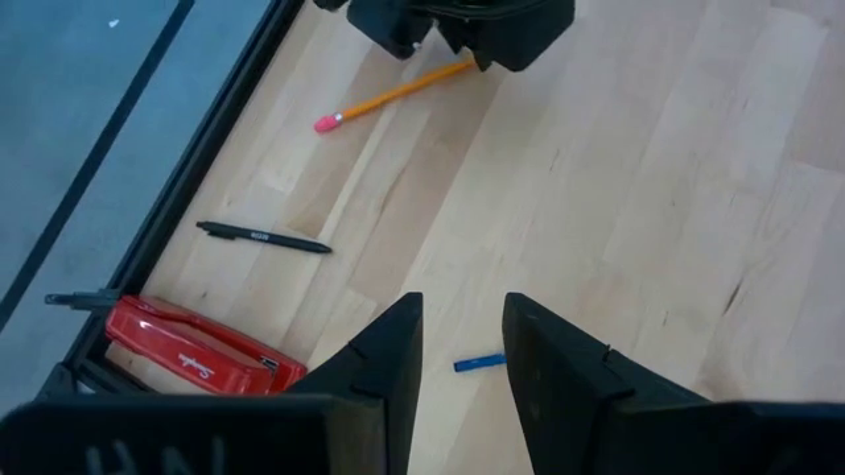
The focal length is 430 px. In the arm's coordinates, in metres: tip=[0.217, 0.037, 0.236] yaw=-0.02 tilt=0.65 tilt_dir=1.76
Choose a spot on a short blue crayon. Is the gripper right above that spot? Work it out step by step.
Short blue crayon: pixel (478, 362)
Spot straight below the gripper: (489, 350)
Error right in the image ≈ -0.009 m
Error up in the image ≈ -0.009 m
Image right, in the arm's axes = (cos(yaw), sin(yaw)) = (cos(-0.02), sin(-0.02)) = (1.000, -0.020)
Image up, in the arm's axes = (-sin(yaw), cos(yaw)) = (0.020, 1.000)
Move = error right * image right + error up * image up = -0.009 * (1.000, -0.020) + (-0.009) * (0.020, 1.000) = (-0.009, -0.009) m
Goal = tip + move = (0.217, 0.037) + (-0.009, -0.009) = (0.208, 0.028) m
Length of the move = sqrt((-0.009)^2 + (-0.009)^2) = 0.013 m
Lined up (within 0.02 m)? 0.013 < 0.02, so yes
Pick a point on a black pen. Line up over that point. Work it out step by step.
Black pen: pixel (264, 238)
Spot straight below the gripper: (489, 350)
Error right in the image ≈ -0.206 m
Error up in the image ≈ 0.106 m
Image right, in the arm's axes = (cos(yaw), sin(yaw)) = (cos(-0.02), sin(-0.02)) = (1.000, -0.020)
Image up, in the arm's axes = (-sin(yaw), cos(yaw)) = (0.020, 1.000)
Move = error right * image right + error up * image up = -0.206 * (1.000, -0.020) + 0.106 * (0.020, 1.000) = (-0.204, 0.110) m
Goal = tip + move = (0.217, 0.037) + (-0.204, 0.110) = (0.013, 0.147) m
Length of the move = sqrt((-0.204)^2 + 0.110^2) = 0.232 m
Already lined up (within 0.02 m)? 0.232 >= 0.02, so no
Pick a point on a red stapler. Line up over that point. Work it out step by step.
Red stapler: pixel (192, 355)
Spot straight below the gripper: (489, 350)
Error right in the image ≈ -0.230 m
Error up in the image ≈ -0.004 m
Image right, in the arm's axes = (cos(yaw), sin(yaw)) = (cos(-0.02), sin(-0.02)) = (1.000, -0.020)
Image up, in the arm's axes = (-sin(yaw), cos(yaw)) = (0.020, 1.000)
Move = error right * image right + error up * image up = -0.230 * (1.000, -0.020) + (-0.004) * (0.020, 1.000) = (-0.230, 0.001) m
Goal = tip + move = (0.217, 0.037) + (-0.230, 0.001) = (-0.013, 0.038) m
Length of the move = sqrt((-0.230)^2 + 0.001^2) = 0.230 m
Already lined up (within 0.02 m)? 0.230 >= 0.02, so no
